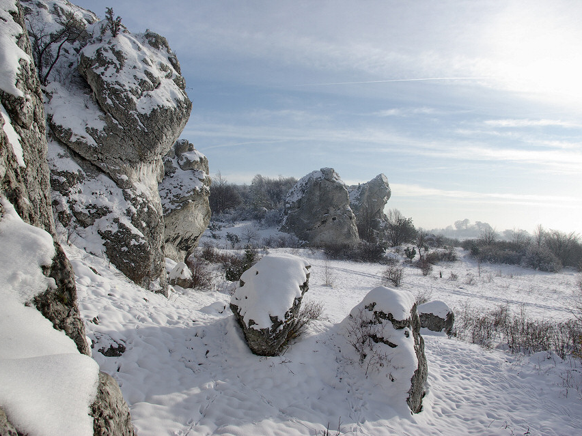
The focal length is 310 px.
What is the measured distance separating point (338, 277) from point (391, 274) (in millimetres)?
2854

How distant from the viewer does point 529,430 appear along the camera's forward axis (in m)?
4.70

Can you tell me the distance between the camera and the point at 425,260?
2289 centimetres

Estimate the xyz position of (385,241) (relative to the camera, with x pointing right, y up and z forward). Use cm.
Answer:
(923, -234, 3033)

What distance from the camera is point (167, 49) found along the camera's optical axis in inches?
408

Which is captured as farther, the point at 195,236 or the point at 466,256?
the point at 466,256

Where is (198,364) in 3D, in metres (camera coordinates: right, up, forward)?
(-1.40, -2.21, 4.70)

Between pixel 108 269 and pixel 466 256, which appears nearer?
pixel 108 269

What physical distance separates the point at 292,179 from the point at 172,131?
58073 mm

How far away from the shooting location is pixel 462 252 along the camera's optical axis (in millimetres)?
31306

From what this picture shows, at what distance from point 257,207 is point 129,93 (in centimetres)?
2875

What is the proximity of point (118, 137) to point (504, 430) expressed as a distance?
984 centimetres

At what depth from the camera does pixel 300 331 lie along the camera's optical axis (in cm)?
583

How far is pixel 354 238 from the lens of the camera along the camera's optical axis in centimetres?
2723

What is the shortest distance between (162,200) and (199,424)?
8.97m

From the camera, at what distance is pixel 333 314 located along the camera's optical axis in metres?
9.65

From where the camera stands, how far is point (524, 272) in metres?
23.6

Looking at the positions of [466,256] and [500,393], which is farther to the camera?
[466,256]

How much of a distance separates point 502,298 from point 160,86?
55.5 ft

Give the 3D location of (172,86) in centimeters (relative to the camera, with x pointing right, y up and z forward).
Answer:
(-364, 404, 955)

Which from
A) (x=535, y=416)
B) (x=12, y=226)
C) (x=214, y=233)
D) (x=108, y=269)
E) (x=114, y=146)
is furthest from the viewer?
(x=214, y=233)

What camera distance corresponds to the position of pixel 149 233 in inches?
315

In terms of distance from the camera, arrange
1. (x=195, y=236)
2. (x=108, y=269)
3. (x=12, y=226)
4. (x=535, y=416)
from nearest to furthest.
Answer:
(x=12, y=226) < (x=535, y=416) < (x=108, y=269) < (x=195, y=236)
